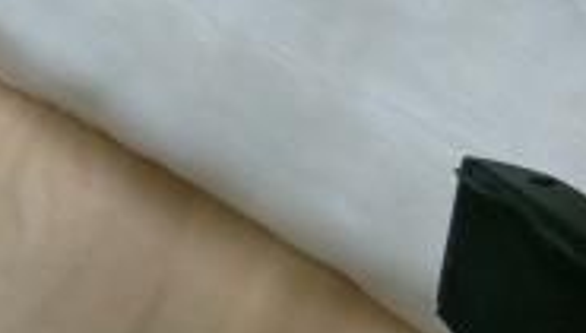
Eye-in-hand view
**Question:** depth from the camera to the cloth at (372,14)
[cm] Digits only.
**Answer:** 16.6

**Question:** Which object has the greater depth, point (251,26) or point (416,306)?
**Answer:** point (251,26)

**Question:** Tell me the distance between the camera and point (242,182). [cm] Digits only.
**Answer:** 14.1

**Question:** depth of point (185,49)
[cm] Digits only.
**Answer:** 15.1

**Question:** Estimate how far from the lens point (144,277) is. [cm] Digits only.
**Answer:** 13.7

